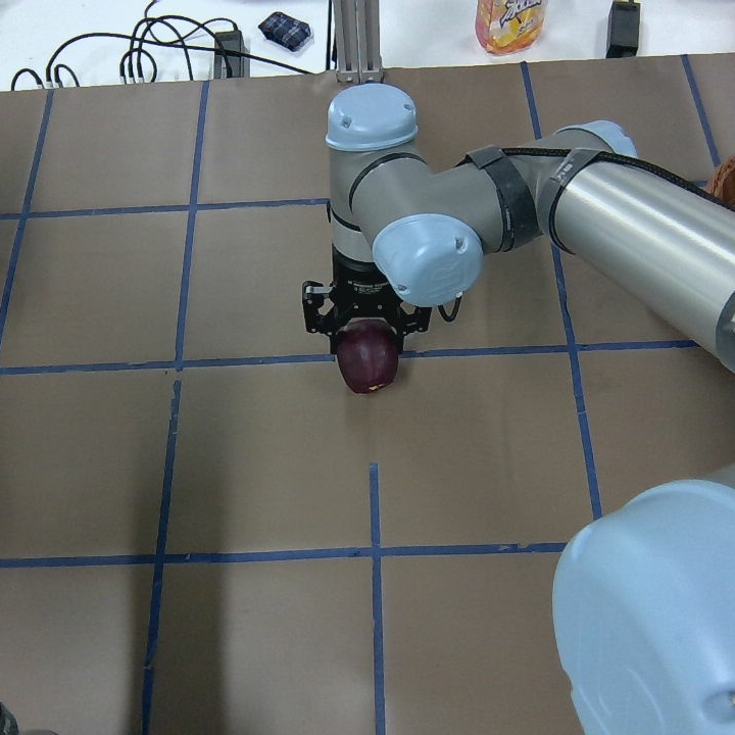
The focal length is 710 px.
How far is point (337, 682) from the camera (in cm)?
73.2
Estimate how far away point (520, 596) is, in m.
0.761
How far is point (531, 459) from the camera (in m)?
0.823
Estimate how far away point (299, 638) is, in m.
0.752
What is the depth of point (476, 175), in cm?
55.2
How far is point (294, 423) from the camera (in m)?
0.858
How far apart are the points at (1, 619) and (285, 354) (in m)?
0.432
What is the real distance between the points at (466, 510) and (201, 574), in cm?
30.1
